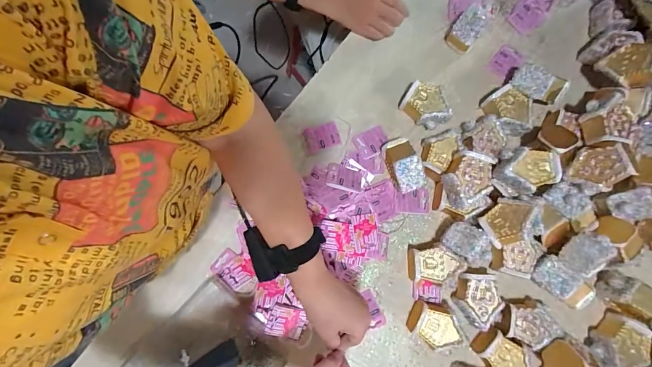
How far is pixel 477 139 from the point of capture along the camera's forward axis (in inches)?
22.59

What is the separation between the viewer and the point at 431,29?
663 mm

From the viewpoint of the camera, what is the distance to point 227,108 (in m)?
0.297

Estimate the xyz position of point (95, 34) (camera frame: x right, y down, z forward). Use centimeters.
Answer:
(-12.5, -8.0, 18.8)

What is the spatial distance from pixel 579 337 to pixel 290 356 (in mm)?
466

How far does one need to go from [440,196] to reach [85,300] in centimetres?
48.2

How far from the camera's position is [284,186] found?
1.214ft

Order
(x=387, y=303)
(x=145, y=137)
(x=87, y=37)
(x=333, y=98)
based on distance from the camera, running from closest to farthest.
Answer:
(x=87, y=37), (x=145, y=137), (x=387, y=303), (x=333, y=98)

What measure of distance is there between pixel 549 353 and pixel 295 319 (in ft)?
1.247

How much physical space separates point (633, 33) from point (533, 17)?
0.520 feet

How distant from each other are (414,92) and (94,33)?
1.603 ft

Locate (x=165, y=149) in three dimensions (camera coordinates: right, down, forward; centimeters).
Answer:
(-13.5, -2.9, 29.3)

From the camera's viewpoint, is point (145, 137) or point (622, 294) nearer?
point (145, 137)

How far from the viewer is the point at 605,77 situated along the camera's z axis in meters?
0.603

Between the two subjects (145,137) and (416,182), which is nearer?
(145,137)

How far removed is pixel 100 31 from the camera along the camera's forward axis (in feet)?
0.614

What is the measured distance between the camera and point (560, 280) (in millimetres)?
519

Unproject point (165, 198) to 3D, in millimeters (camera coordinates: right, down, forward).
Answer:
(-150, 14, 324)

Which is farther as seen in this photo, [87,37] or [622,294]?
[622,294]

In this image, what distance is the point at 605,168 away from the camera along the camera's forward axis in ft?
1.645

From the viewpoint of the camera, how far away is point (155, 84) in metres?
0.235

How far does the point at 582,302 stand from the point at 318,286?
42.5 cm

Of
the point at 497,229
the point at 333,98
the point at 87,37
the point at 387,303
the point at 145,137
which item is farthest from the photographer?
the point at 333,98
